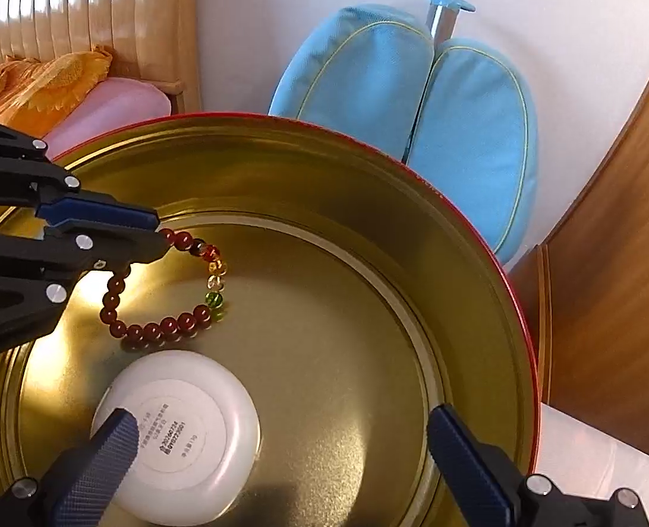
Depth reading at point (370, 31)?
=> 42.6 centimeters
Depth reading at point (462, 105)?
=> 46.4 centimeters
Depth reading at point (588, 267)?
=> 65.3 centimeters
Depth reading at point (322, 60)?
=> 45.6 centimeters
